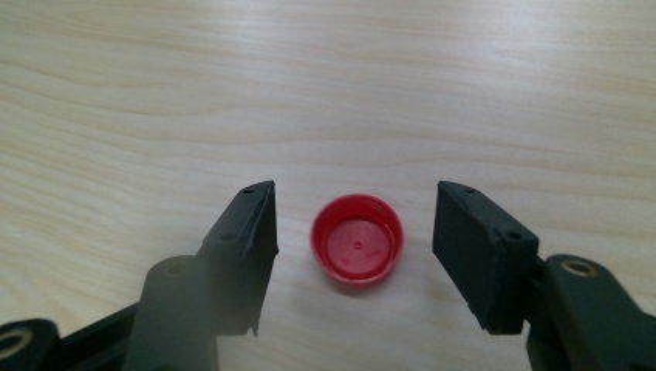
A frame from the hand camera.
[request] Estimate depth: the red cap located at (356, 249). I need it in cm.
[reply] 12.7 cm
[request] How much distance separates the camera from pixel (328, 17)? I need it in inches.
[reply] 7.7 in
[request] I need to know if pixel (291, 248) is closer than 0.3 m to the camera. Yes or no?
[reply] yes
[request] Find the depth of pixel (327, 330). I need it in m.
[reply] 0.118 m
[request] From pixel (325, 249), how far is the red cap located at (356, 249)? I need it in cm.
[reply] 1.2 cm
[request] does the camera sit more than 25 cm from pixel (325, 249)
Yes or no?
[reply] no
